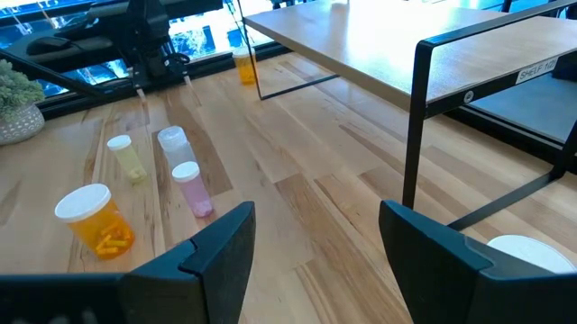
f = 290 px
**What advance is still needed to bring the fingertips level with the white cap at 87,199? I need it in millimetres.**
144 millimetres

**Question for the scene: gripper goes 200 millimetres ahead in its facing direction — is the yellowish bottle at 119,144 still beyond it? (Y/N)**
Y

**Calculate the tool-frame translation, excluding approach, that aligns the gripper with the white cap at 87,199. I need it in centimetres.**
left 20.4 centimetres, down 7.0 centimetres

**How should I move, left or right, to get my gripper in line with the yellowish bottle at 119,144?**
left

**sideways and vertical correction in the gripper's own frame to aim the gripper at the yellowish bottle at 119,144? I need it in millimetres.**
left 229 millimetres, down 49 millimetres

